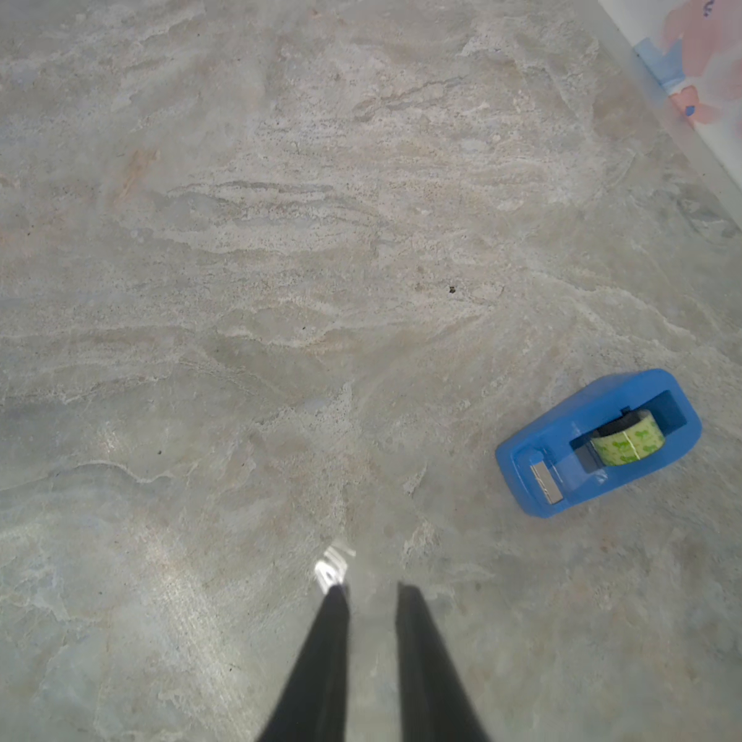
Question: The yellow-green tape located at x=628, y=443 must be brought in line with the gripper. Does it move left or right in the image?
Answer: Left.

Question: Would moving the gripper left take it toward the blue dispenser located at x=557, y=433?
Answer: No.

Question: Does a forward translation of 10 centimeters leave the gripper's fingertips short of the point level with the yellow-green tape located at x=628, y=443?
Answer: Yes.

